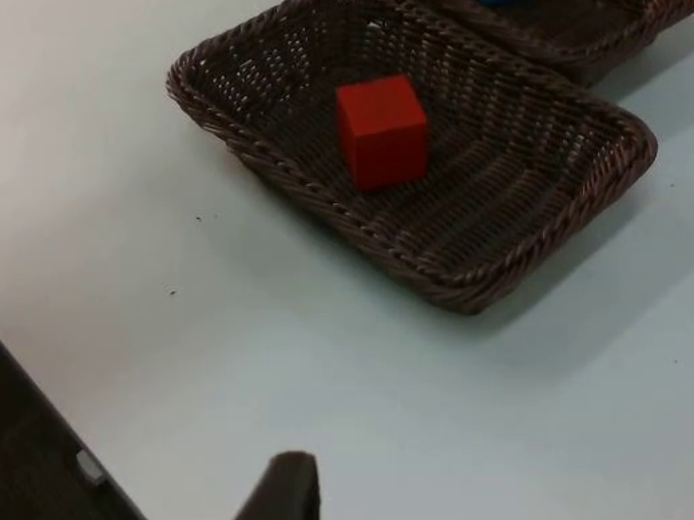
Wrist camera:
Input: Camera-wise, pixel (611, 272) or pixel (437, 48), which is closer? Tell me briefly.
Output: Pixel (611, 272) is closer to the camera.
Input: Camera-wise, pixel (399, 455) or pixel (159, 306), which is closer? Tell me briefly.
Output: Pixel (399, 455) is closer to the camera.
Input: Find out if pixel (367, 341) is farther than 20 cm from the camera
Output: Yes.
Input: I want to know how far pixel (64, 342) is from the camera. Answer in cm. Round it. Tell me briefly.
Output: Roughly 48 cm.
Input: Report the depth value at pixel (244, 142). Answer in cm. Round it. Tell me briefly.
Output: Estimated at 51 cm.
